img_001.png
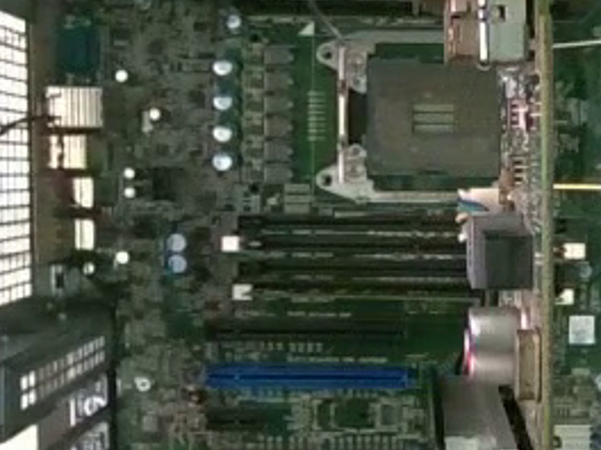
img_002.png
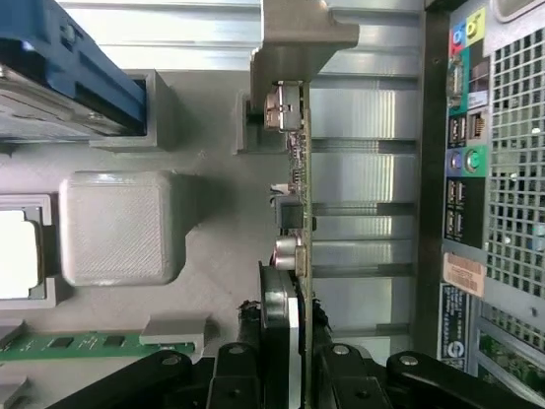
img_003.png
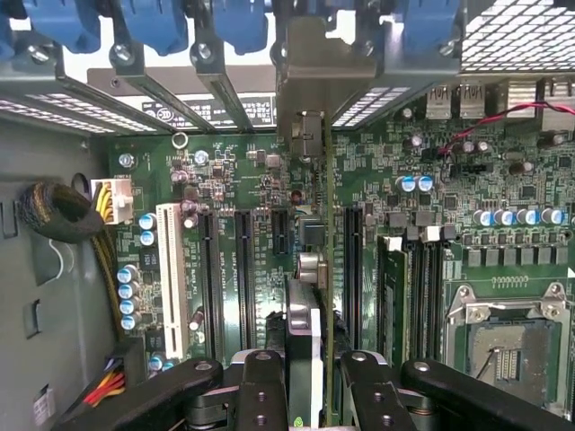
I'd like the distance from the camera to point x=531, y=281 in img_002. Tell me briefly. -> The depth of point x=531, y=281 in img_002 is 16.8 cm.
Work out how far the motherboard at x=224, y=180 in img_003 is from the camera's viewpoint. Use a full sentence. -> The range from the camera to the motherboard at x=224, y=180 in img_003 is 19.9 cm.
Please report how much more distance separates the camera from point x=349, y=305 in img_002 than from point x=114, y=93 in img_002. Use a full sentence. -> From the viewpoint, point x=349, y=305 in img_002 is farther than point x=114, y=93 in img_002 by approximately 10.3 cm.
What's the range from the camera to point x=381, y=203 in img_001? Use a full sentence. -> From the lens, point x=381, y=203 in img_001 is about 39.9 cm away.
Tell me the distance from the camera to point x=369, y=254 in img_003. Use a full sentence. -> The estimated depth of point x=369, y=254 in img_003 from the camera is 20.6 cm.
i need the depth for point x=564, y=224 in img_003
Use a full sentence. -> The picture puts point x=564, y=224 in img_003 at a depth of 20.6 cm.
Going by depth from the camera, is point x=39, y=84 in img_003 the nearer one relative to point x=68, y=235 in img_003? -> Yes.
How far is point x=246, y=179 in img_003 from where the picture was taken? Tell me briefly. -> The depth of point x=246, y=179 in img_003 is 19.9 cm.
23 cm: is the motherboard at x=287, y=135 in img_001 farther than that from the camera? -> Yes.
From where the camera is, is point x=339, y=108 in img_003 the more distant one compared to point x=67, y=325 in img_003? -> No.
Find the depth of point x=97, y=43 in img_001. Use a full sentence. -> The camera is separated from point x=97, y=43 in img_001 by 41.2 cm.
